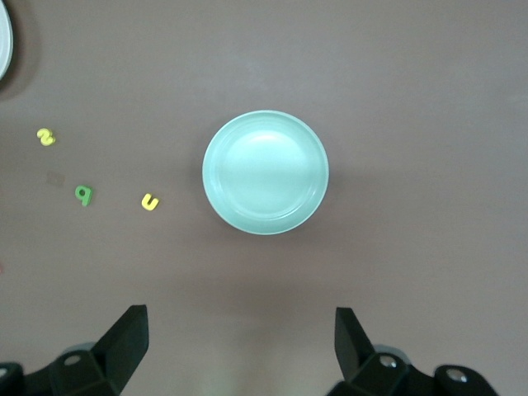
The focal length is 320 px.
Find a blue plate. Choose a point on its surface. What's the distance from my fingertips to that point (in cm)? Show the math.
Where the fingertips would meet: pixel (245, 315), depth ≈ 16.4 cm
Blue plate: pixel (265, 171), depth ≈ 52.4 cm
Ahead = object depth − fingertip depth = 52.4 − 16.4 = 36.0 cm
Right of the fingertips ≈ 0.9 cm
Down from the fingertips ≈ -10.6 cm
Straight-line distance = √(ahead² + right² + down²) = √(36.0² + 0.9² + (-10.6)²) = 37.5 cm
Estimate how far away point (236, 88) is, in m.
0.497
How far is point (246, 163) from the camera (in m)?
0.522
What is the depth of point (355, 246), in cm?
55.8
